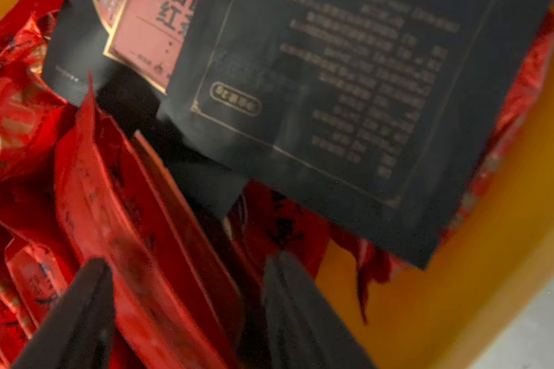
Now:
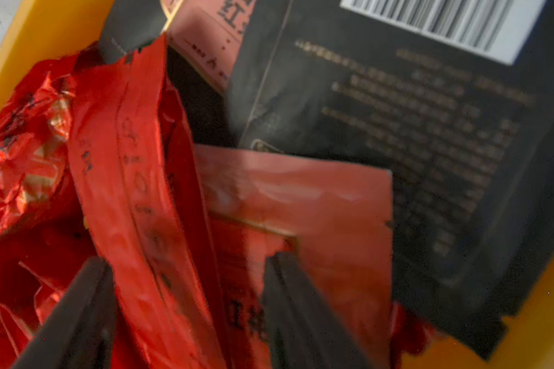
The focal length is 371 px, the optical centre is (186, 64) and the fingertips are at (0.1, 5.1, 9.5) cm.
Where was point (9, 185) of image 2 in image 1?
out of view
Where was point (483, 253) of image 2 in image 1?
[419, 170]
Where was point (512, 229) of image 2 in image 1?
[443, 145]
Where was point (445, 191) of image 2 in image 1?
[388, 115]
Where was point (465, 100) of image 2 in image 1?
[405, 30]
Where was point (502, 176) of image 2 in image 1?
[434, 98]
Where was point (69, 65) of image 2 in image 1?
[54, 5]
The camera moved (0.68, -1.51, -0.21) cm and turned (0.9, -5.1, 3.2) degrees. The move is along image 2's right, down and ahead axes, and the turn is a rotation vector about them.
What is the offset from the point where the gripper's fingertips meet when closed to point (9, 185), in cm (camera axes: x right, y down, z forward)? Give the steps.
Same point in image 1: out of view, so can't triangulate
Estimated depth ≈ 13.8 cm
Right of the camera ≈ -6.6 cm
Down from the camera ≈ 4.2 cm
From the fingertips = (right, down, depth) - fingertips = (-6.6, 4.2, 13.8) - (0.1, 5.1, 9.5) = (-6.7, -0.9, 4.3) cm
Between the fingers? no
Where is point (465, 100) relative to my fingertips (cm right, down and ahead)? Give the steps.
Same point in image 1: (405, 30)
Lens distortion: small
Corrected for the turn = (405, 30) rotated by (-0.9, 5.1, -3.2) degrees = (449, 20)
Parallax in y = 20 - 100 = -80 px
Pixels from centre = 20 - 64 = -44 px
Depth = (focal length × move down - pixels from centre × move ahead) / parallax = (371 × (-1.51) - (-44) × (-0.21)) / (-80) = (-560.21 - 9.24) / (-80) = -569.45 / (-80) = 7.1 cm
Right of the camera = (x - centre x) × depth / focal length = (465 - 186) × 7.1 / 371 = 5.3 cm
Down from the camera = (y - centre y) × depth / focal length = (100 - 64) × 7.1 / 371 = 0.7 cm
From the fingertips = (right, down, depth) - fingertips = (5.3, 0.7, 7.1) - (0.1, 5.1, 9.5) = (5.2, -4.4, -2.4) cm
Between the fingers? no
